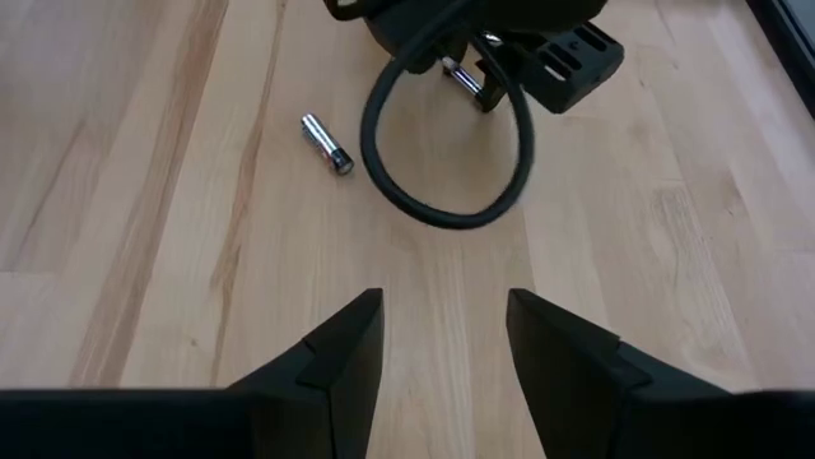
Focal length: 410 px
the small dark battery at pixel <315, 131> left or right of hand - left
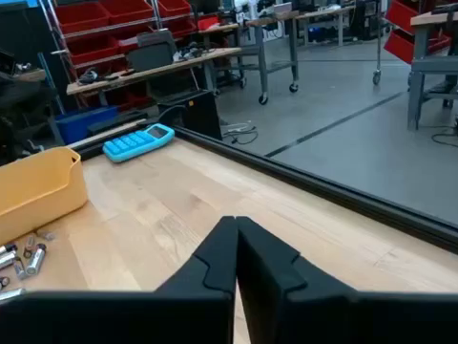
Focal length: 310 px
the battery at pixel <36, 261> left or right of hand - left
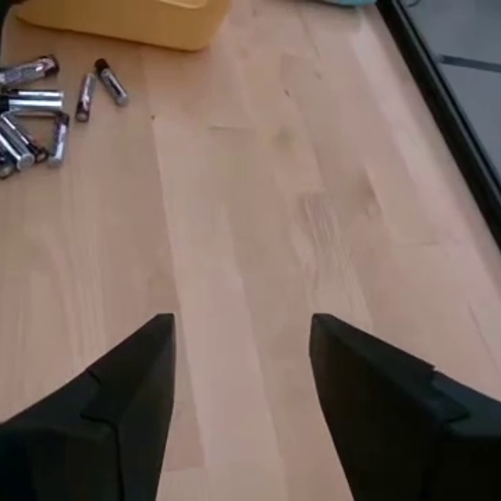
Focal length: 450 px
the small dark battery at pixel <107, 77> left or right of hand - left
